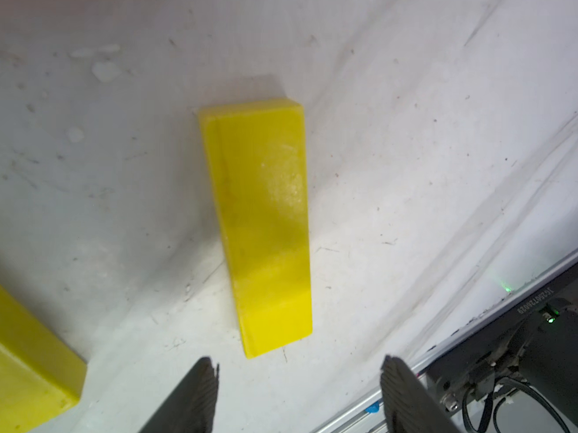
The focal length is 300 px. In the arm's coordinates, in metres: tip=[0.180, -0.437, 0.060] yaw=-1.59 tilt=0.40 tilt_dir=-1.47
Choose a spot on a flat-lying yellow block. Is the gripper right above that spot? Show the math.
Flat-lying yellow block: at (263, 228)
Going straight down, the gripper lands at: (279, 317)
Gap right in the image ≈ -0.005 m
Gap up in the image ≈ 0.039 m
Image right, in the arm's axes = (cos(yaw), sin(yaw)) = (cos(-1.59), sin(-1.59)) = (-0.019, -1.000)
Image up, in the arm's axes = (-sin(yaw), cos(yaw)) = (1.000, -0.019)
Move = gap right × image right + gap up × image up = -0.005 × (-0.019, -1.000) + 0.039 × (1.000, -0.019) = (0.039, 0.004) m
Goal = tip + move = (0.180, -0.437) + (0.039, 0.004) = (0.219, -0.433) m
Distance to move = √(0.039² + 0.004²) = 0.039 m
Lined up (within 0.02 m)? 0.039 ≥ 0.02, so no
